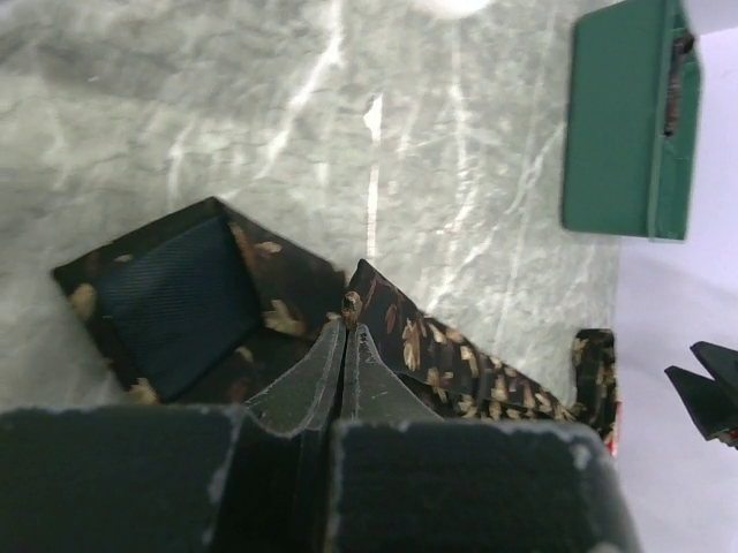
In camera coordinates, the point at (454,25) has a depth of 28.5 centimetres.
The camera is separated from the point at (526,259) by 40.8 centimetres.
Out of the point at (428,40) and the point at (183,381), closest to the camera is the point at (183,381).
Relative to the camera, the point at (505,169) sits at a depth of 35.9 centimetres.
